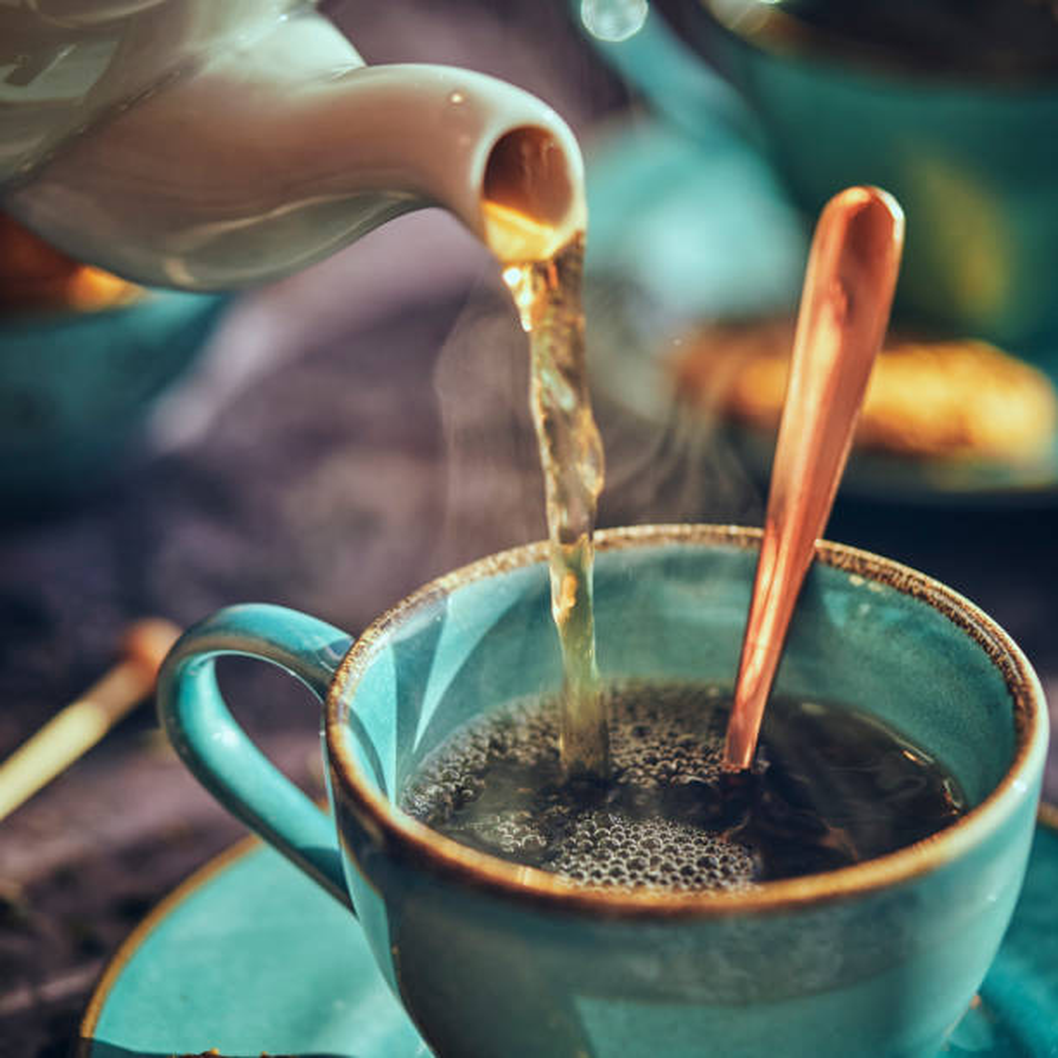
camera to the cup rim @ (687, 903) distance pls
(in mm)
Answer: That's 252 millimeters.
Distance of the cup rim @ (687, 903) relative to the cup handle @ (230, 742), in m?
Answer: Looks like 0.093 meters.
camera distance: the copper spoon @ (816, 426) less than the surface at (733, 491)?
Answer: Yes.
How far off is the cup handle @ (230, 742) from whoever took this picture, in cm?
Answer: Roughly 32.2 centimeters.
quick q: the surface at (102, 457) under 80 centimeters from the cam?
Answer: Yes.
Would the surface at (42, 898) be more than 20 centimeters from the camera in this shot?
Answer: Yes.
